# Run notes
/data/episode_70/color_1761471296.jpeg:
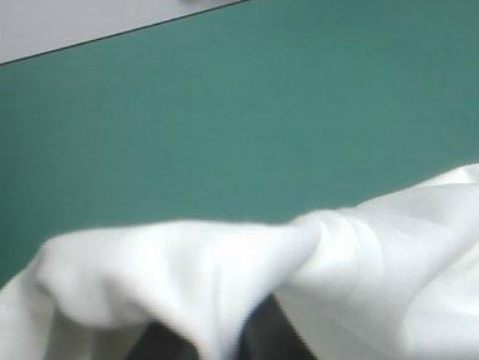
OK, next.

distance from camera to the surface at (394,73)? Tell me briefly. It's about 21.3 inches away.
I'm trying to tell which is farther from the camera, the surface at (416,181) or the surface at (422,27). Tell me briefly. The more distant is the surface at (422,27).
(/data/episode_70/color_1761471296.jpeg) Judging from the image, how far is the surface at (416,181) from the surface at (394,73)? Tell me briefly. My estimate is 4.3 inches.
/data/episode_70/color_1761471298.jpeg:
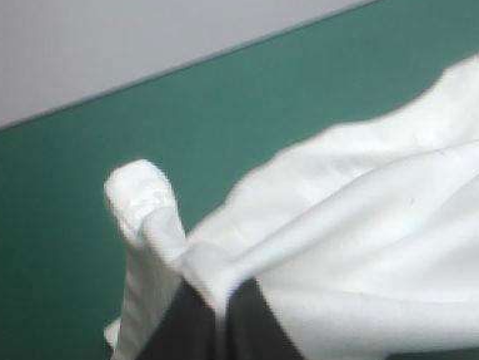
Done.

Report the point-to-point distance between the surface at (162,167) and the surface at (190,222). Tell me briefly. 1.8 inches
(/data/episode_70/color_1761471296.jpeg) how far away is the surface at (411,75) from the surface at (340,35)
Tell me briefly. Approximately 2.8 inches.
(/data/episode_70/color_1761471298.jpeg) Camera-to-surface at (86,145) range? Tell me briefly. About 16.9 inches from the camera.
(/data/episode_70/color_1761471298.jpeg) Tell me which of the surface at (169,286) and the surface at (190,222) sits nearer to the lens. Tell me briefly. Going with the surface at (169,286).
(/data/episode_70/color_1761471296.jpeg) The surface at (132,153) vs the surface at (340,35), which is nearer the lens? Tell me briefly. The surface at (132,153) is in front.
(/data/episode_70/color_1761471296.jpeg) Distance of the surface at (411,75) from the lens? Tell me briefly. 21.3 inches or so.
